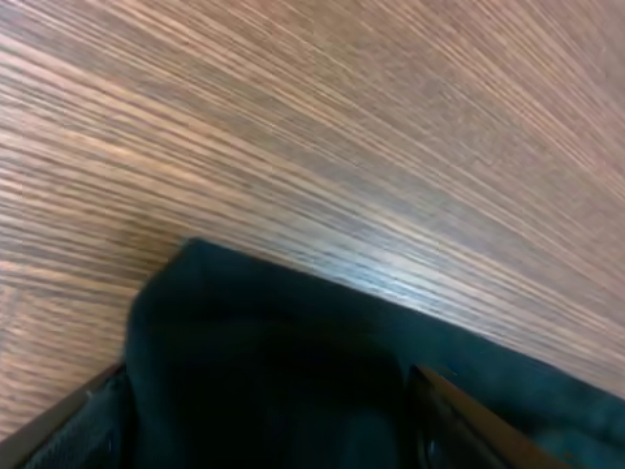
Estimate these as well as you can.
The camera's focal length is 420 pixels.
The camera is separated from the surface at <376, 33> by 132 mm.
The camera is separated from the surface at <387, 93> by 136 mm.
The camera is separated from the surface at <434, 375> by 88 mm.
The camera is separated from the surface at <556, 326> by 196 mm.
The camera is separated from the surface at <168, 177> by 101 mm.
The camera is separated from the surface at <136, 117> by 96 mm.
